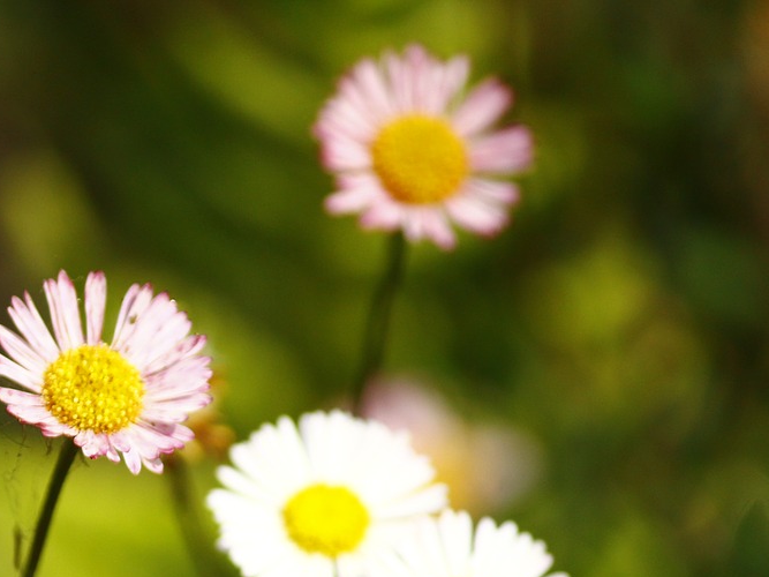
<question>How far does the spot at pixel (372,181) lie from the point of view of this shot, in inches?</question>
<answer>7.4 inches</answer>
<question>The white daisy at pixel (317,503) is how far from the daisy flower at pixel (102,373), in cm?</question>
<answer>2.8 centimeters</answer>
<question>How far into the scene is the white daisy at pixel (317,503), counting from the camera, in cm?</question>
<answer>17.2 centimeters</answer>
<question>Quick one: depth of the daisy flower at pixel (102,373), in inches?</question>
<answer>6.0 inches</answer>
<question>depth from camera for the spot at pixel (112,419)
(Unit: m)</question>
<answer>0.152 meters</answer>
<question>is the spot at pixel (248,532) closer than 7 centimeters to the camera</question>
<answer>no</answer>
